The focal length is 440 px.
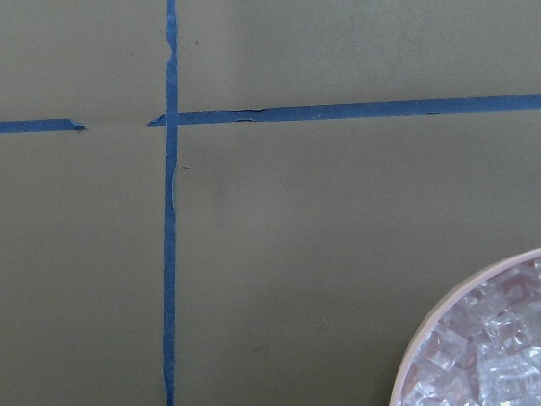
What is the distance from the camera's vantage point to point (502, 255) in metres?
0.300

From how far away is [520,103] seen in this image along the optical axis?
300 mm

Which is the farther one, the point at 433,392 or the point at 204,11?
the point at 204,11

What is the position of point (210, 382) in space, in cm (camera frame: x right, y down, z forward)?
(-4.5, 13.4, 33.4)

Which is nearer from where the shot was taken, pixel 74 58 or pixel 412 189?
pixel 412 189

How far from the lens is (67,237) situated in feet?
1.169

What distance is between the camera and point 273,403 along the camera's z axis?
0.325 metres

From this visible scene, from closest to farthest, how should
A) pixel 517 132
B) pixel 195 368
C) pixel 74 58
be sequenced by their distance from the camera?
pixel 517 132
pixel 195 368
pixel 74 58

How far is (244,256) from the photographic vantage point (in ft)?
1.087

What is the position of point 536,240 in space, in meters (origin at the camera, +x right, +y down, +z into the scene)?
(0.176, 0.025, 0.297)

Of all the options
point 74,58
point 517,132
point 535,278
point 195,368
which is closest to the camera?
point 535,278

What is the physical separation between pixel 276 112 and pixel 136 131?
11.2cm

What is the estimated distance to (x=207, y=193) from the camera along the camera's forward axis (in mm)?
337

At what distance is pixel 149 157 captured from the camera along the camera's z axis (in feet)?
1.132

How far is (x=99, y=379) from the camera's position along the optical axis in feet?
1.145

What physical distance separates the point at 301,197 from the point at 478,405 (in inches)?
6.55

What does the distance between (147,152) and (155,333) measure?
13.9 cm

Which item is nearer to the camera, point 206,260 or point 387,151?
point 387,151

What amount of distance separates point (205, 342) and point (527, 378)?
0.684 ft

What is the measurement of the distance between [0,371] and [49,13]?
0.299 m

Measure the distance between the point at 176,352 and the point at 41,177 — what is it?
17.8 centimetres

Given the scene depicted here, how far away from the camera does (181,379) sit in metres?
0.338

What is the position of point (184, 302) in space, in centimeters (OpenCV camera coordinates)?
(-6.5, 7.5, 33.8)
